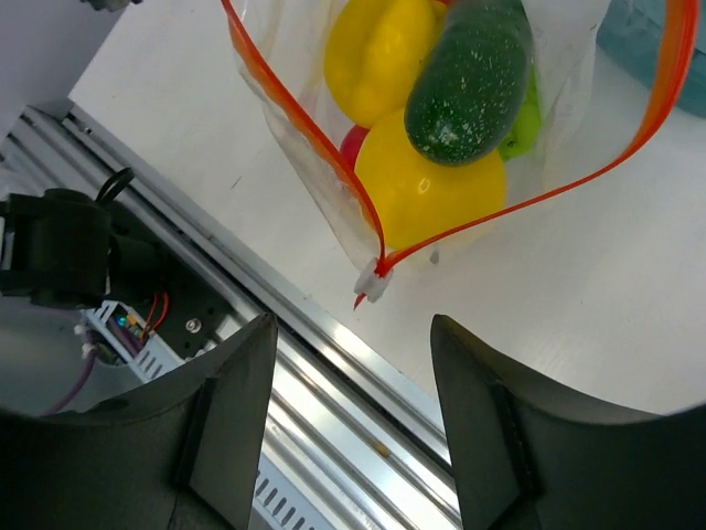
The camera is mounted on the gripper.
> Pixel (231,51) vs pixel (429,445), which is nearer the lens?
pixel (429,445)
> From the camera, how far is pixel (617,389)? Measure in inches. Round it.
12 inches
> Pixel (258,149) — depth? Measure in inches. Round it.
17 inches
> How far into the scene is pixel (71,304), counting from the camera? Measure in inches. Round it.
13 inches
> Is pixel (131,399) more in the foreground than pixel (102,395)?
yes
